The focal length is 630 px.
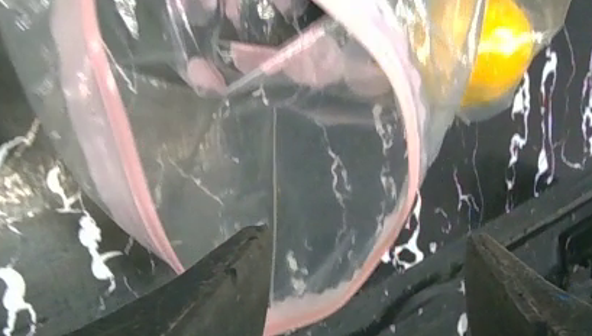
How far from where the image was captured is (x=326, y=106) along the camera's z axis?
12.87 inches

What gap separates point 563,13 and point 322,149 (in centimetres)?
25.0

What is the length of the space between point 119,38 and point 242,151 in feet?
0.250

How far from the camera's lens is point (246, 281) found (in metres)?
0.120

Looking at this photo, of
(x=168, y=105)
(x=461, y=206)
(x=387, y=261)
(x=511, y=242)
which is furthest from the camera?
(x=511, y=242)

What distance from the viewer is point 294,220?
1.078 feet

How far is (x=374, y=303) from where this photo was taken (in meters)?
0.383

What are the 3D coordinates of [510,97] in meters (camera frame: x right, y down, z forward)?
(0.153, -0.050, 0.432)

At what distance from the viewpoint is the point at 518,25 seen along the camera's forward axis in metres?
0.316

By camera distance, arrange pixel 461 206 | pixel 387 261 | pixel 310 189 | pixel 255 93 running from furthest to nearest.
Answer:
pixel 461 206 → pixel 387 261 → pixel 310 189 → pixel 255 93

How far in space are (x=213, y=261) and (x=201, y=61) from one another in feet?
0.585

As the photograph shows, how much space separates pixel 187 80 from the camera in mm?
281

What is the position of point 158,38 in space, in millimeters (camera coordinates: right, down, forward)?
(-57, -54, 271)

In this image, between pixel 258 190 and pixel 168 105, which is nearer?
pixel 168 105

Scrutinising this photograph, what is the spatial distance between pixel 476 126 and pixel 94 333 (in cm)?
36.2

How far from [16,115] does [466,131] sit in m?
0.272

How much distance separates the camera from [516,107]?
1.438 ft

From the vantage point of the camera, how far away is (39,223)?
0.836 feet

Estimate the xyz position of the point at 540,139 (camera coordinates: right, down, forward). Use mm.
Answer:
(190, -22, 465)

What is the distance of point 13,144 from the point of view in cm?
24.5

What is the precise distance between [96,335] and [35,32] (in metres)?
0.178

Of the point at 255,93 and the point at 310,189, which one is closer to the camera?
the point at 255,93

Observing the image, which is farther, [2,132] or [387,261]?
[387,261]
